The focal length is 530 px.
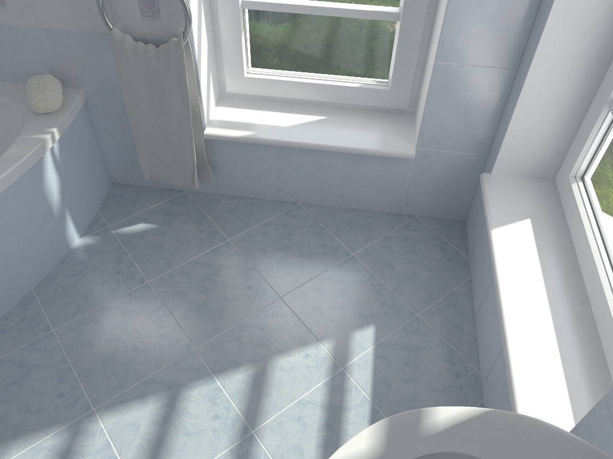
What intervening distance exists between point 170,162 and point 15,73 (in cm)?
61

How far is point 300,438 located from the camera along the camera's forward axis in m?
1.50

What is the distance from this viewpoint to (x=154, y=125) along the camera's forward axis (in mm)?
1879

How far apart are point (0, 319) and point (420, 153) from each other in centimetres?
153

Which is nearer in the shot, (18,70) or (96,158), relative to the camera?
(18,70)

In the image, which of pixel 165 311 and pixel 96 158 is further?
pixel 96 158

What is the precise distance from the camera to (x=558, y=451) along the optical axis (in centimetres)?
65

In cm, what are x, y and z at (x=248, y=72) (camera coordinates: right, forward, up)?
(-22, 198, 59)

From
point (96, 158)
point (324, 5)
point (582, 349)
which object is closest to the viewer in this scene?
point (582, 349)

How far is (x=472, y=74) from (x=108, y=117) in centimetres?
129

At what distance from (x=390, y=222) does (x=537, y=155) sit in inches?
23.6

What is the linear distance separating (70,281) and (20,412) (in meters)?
0.47

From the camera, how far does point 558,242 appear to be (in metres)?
1.58

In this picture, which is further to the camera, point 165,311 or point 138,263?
point 138,263

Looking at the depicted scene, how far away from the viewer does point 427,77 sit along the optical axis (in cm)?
176

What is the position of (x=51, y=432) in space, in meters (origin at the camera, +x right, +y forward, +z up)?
(-0.72, 1.50, -0.57)

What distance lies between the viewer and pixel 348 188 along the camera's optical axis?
2060 mm

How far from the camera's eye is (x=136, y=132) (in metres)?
1.92

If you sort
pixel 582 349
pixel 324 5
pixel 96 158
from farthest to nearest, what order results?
pixel 96 158 → pixel 324 5 → pixel 582 349

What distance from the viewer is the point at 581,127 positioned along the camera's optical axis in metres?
1.57

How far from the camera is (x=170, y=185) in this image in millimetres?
2177

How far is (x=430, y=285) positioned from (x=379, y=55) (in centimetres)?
83

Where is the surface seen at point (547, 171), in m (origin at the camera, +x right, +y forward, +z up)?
(0.80, 1.76, 0.19)
